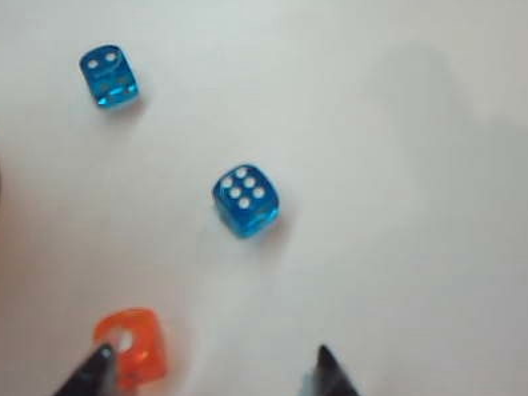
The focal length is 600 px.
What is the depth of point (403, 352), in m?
0.123
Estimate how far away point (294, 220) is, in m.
0.141
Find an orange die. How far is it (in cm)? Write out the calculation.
Pixel: (134, 346)
Opposite edges: (117, 313), (152, 382)
Size in the image = √((152 − 117)² + (382 − 313)²) = 77 px
Actual size ≈ 1.5 cm
Distance = focal length × actual size ÷ size in the image = 600 × 1.5 ÷ 77 = 11.7 cm
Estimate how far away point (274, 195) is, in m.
0.134
